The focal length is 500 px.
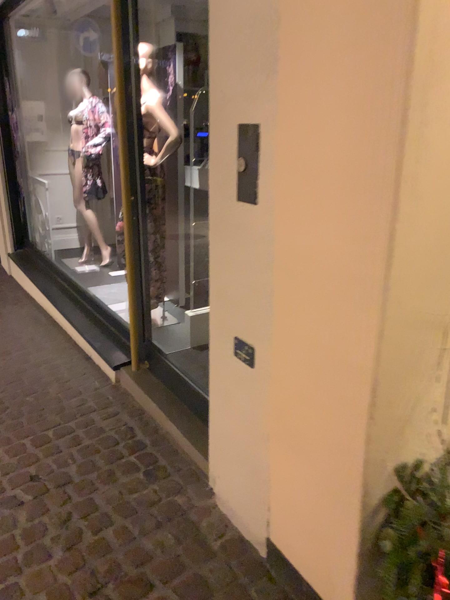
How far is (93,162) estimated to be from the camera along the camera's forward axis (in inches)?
181

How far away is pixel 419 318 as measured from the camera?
3.41ft

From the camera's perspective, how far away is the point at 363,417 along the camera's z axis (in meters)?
1.11

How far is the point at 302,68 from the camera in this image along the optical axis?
108 centimetres

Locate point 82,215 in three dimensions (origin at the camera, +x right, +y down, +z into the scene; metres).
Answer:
(-1.37, -0.75, 4.77)

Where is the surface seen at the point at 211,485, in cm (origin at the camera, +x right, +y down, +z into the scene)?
(-5, 76, 197)

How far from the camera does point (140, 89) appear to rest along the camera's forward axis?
229 centimetres

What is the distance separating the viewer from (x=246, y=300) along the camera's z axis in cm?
150

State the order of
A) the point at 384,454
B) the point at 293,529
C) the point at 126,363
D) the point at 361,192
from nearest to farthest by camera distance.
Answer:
the point at 361,192, the point at 384,454, the point at 293,529, the point at 126,363

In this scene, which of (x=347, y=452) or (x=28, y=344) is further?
(x=28, y=344)

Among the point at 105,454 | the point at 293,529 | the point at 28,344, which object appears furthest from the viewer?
the point at 28,344

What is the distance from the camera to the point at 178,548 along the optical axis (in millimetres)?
1691

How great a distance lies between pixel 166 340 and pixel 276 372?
1.80 m

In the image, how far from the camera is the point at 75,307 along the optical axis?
371 centimetres

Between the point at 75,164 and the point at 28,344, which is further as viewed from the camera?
the point at 75,164

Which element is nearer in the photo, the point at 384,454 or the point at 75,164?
the point at 384,454

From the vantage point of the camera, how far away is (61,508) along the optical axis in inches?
74.6

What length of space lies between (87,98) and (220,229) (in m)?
3.51

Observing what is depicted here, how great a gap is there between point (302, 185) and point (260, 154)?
0.70 feet

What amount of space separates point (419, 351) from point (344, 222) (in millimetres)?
324

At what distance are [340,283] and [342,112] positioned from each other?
36 cm

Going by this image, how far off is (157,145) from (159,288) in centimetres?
76

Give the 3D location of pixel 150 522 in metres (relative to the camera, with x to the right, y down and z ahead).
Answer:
(-0.27, 0.84, 1.81)
